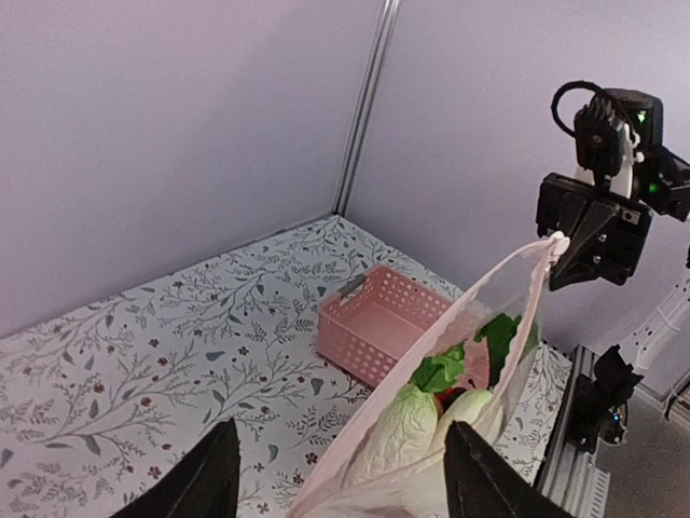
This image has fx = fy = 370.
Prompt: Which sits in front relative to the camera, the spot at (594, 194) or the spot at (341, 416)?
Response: The spot at (594, 194).

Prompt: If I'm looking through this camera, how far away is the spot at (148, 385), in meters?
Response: Around 0.442 metres.

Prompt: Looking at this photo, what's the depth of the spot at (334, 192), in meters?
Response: Around 0.999 metres.

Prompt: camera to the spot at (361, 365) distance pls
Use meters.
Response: Around 0.523 metres.

